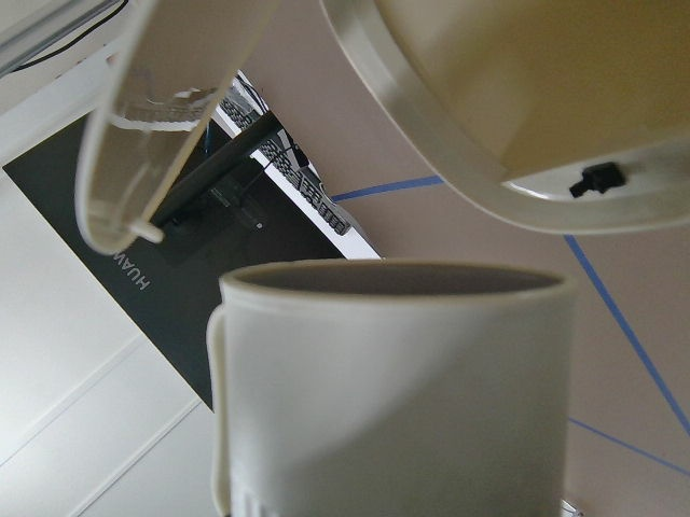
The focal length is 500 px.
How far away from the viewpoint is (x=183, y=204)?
0.747 meters

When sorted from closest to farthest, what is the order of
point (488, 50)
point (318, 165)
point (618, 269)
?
point (488, 50) < point (618, 269) < point (318, 165)

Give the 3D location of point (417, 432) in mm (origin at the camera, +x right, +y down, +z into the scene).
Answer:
(13, 32, 90)

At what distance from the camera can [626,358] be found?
1.488 ft

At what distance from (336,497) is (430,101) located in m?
0.148

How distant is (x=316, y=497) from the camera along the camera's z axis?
0.092 m

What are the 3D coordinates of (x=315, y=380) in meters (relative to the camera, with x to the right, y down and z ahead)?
(-0.006, 0.023, 0.091)

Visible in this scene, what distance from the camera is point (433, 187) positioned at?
0.507 metres

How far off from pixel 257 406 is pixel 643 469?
0.666m

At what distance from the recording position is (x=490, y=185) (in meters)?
0.185

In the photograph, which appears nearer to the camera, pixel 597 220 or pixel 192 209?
pixel 597 220

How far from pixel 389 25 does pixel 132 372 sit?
2580 mm

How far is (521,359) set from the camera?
13.5 cm

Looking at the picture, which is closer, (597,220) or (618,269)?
(597,220)

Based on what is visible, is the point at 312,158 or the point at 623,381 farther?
the point at 312,158

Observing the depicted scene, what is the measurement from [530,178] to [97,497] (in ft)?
9.225

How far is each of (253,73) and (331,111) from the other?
0.545 ft

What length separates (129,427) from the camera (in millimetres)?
2440

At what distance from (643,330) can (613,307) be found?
28 millimetres

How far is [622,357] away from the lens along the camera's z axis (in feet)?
1.504

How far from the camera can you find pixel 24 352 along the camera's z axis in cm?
227.6

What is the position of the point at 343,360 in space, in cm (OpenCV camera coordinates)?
(-0.1, 1.9, 8.9)

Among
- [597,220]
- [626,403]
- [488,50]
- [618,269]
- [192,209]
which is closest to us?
[597,220]
